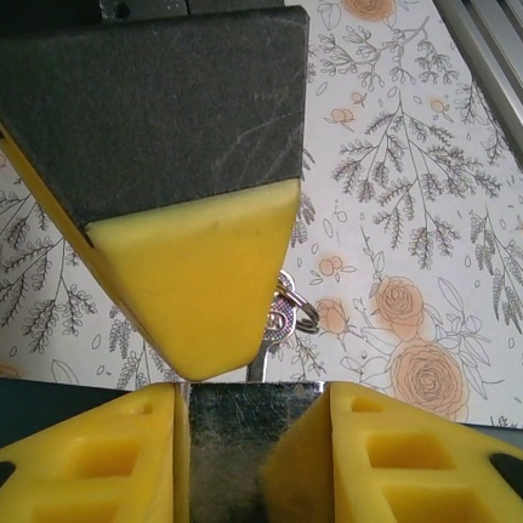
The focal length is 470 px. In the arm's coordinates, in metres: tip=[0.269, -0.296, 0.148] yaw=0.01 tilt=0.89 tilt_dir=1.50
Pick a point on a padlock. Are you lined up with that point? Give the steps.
Padlock: at (250, 469)
Where the gripper would land if lowered vertically: (251, 405)
Gap right in the picture ~ -0.001 m
Gap up in the picture ~ -0.011 m
Picture right, in the arm's axes = (cos(yaw), sin(yaw)) = (cos(0.01), sin(0.01)) = (1.000, 0.010)
Picture up, in the arm's axes = (-sin(yaw), cos(yaw)) = (-0.010, 1.000)
Move = gap right * picture right + gap up * picture up = -0.001 * (1.000, 0.010) + (-0.011) * (-0.010, 1.000) = (-0.001, -0.011) m
Target = tip + move = (0.269, -0.296) + (-0.001, -0.011) = (0.268, -0.307) m
Distance to move = sqrt((-0.001)**2 + (-0.011)**2) = 0.011 m
Lined up (within 0.02 m)? 0.011 < 0.02, so yes
